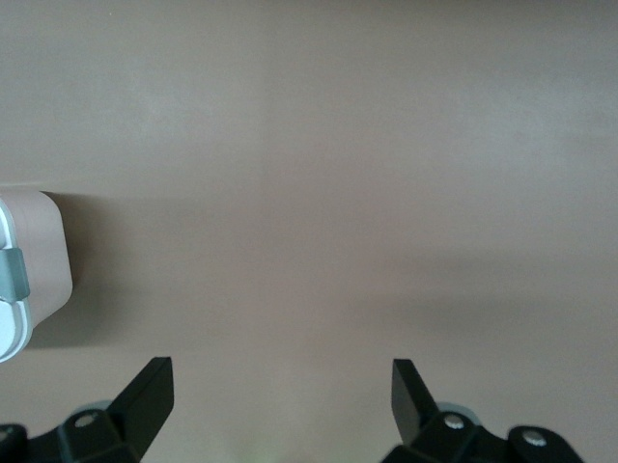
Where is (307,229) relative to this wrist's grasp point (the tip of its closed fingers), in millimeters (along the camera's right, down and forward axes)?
(5, -66, 428)

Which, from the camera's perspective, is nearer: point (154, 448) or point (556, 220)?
point (556, 220)

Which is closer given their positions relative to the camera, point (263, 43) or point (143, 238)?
point (263, 43)

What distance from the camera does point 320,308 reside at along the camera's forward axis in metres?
0.616

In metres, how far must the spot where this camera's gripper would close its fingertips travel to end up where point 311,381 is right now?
0.516

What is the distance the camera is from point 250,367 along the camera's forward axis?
2.087 ft

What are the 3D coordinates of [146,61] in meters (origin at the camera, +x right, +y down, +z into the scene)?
(-0.243, -0.253, 0.545)

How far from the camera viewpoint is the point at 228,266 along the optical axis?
60.3cm

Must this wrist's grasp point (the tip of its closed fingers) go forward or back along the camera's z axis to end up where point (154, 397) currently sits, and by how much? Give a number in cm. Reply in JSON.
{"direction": "back", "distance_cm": 3.1}

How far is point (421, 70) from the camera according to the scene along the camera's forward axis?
54.8cm

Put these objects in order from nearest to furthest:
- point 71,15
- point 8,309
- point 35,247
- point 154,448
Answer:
point 8,309
point 35,247
point 71,15
point 154,448

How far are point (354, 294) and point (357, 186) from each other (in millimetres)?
176

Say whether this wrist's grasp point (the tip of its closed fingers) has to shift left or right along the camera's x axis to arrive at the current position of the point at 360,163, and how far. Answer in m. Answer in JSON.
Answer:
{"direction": "right", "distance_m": 0.086}

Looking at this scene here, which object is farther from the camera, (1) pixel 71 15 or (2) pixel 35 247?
(1) pixel 71 15

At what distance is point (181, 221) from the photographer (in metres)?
0.589

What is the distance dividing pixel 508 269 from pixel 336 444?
1.396ft

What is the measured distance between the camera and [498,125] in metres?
0.563

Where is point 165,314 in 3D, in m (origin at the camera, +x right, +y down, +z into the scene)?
(-0.242, 0.136, 0.618)

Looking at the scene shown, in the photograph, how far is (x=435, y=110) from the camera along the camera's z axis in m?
0.559

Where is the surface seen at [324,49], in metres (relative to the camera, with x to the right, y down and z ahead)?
(0.020, -0.268, 0.542)

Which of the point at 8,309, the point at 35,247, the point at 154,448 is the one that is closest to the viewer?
the point at 8,309

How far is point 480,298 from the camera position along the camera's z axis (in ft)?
2.010

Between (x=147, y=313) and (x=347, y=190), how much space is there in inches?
15.21

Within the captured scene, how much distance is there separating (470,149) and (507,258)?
185mm

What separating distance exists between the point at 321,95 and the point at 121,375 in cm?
57.2

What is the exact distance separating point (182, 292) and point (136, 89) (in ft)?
1.055

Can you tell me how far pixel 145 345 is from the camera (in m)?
0.629
